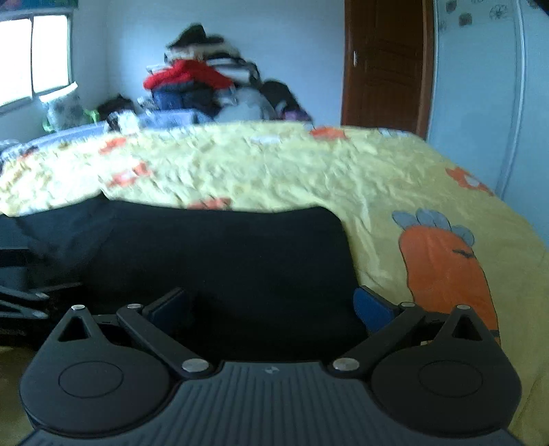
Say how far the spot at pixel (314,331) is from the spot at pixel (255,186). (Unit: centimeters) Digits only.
21.6
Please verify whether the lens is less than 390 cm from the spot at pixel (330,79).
Yes
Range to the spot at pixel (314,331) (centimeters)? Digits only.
14.1
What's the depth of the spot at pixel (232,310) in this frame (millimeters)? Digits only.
154
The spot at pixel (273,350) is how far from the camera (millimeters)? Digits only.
134
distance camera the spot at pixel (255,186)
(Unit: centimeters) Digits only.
31.8
